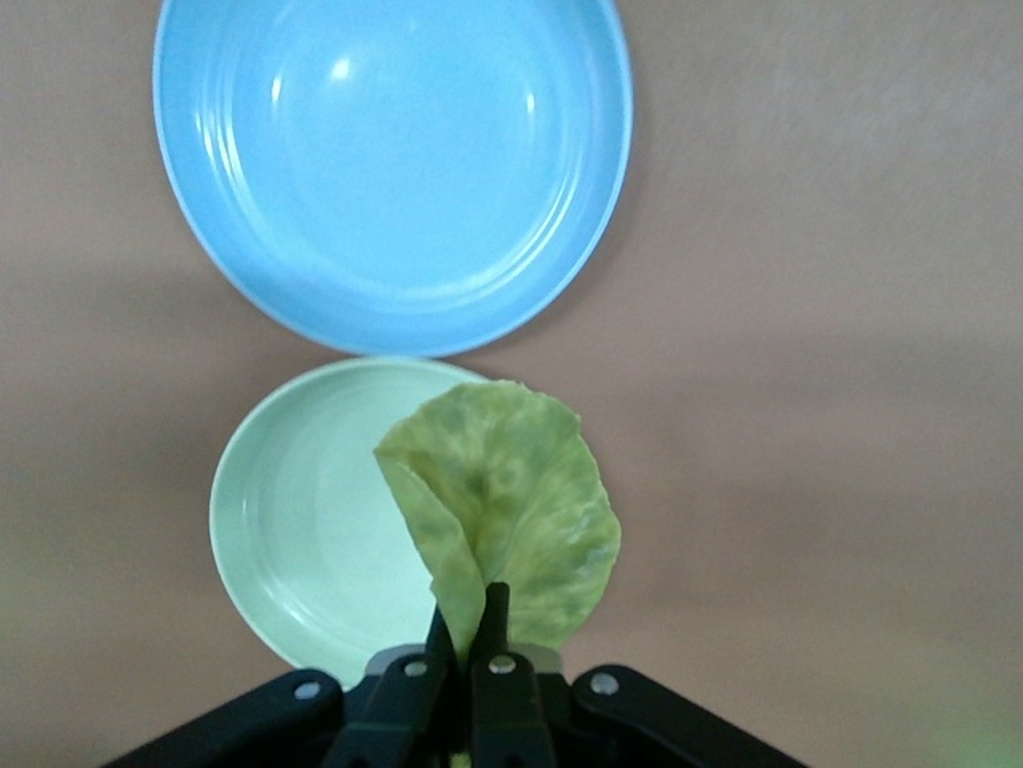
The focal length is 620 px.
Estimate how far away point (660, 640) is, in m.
0.35
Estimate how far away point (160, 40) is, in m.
0.26
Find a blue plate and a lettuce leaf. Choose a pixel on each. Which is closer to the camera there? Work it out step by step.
Blue plate: at (392, 159), depth ≈ 27.9 cm
Lettuce leaf: at (507, 509), depth ≈ 15.6 cm
Depths: 15.6 < 27.9
Answer: lettuce leaf
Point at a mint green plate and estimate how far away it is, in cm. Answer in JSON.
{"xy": [304, 528], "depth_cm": 33.7}
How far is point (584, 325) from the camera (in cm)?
29.9
